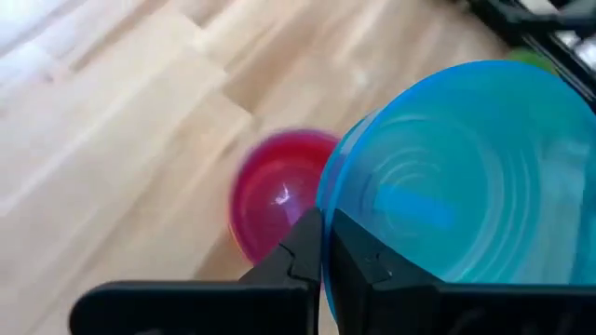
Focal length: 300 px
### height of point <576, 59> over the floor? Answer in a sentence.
It's 27 millimetres up.

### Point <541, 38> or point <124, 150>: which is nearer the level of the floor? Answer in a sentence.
Point <124, 150> is lower.

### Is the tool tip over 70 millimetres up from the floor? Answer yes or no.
yes

